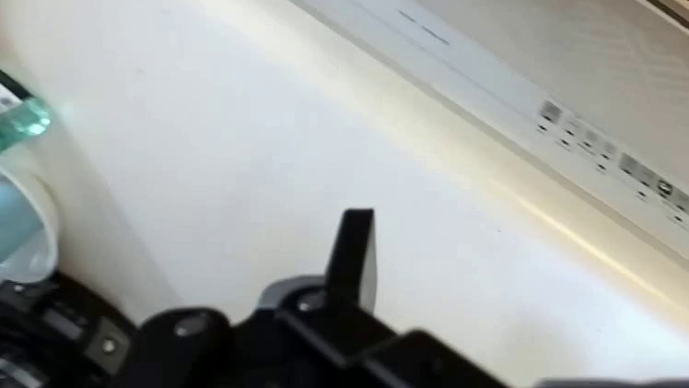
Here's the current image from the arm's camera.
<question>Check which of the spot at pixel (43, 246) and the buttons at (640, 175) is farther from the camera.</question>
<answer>the spot at pixel (43, 246)</answer>
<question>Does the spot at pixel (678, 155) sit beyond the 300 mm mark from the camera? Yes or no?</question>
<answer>yes</answer>
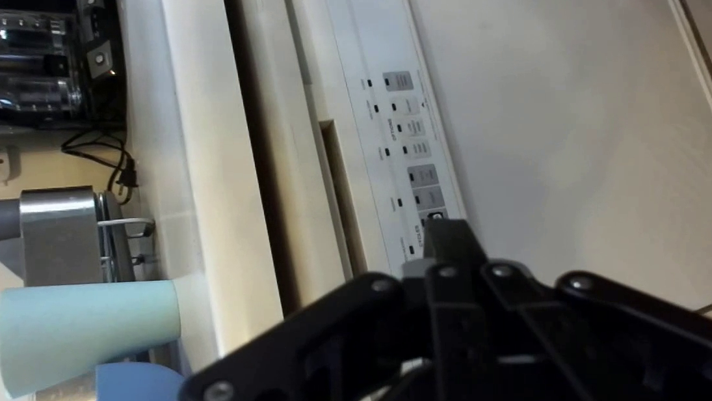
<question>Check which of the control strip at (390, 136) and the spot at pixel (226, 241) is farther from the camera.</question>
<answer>the control strip at (390, 136)</answer>
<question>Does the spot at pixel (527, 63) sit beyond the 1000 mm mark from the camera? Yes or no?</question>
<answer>no</answer>
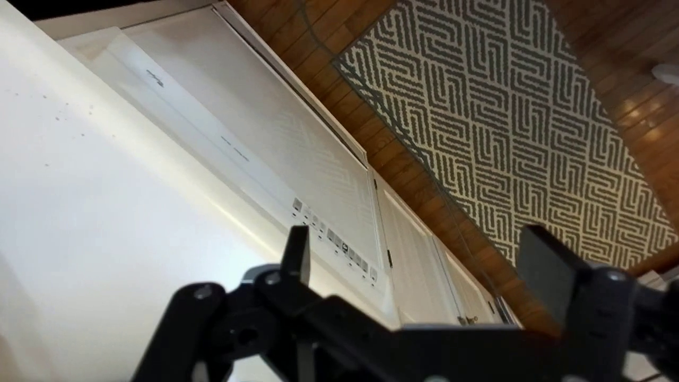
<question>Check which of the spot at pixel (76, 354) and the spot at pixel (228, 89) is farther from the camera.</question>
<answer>the spot at pixel (228, 89)</answer>
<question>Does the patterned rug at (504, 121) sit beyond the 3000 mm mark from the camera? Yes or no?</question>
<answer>no</answer>
